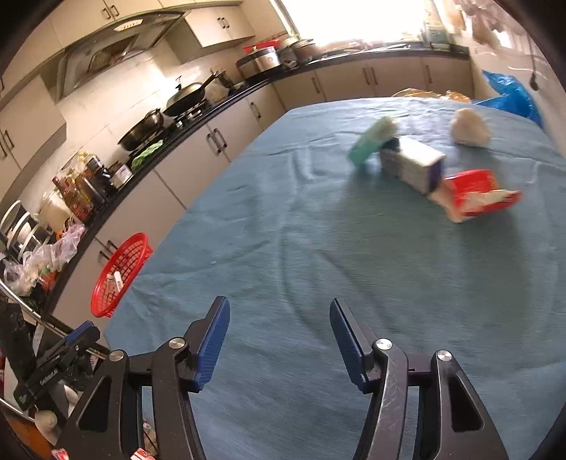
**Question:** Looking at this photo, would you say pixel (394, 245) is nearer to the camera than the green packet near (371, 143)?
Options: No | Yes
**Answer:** Yes

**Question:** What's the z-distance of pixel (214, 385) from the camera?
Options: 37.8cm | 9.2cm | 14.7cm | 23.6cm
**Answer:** 14.7cm

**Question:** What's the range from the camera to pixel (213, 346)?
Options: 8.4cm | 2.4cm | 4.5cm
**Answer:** 8.4cm

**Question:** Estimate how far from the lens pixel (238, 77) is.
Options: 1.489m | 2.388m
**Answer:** 1.489m

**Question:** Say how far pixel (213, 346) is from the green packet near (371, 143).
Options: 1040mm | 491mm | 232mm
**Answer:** 232mm

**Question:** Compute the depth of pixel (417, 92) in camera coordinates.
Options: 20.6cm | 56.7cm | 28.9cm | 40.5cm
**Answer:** 56.7cm

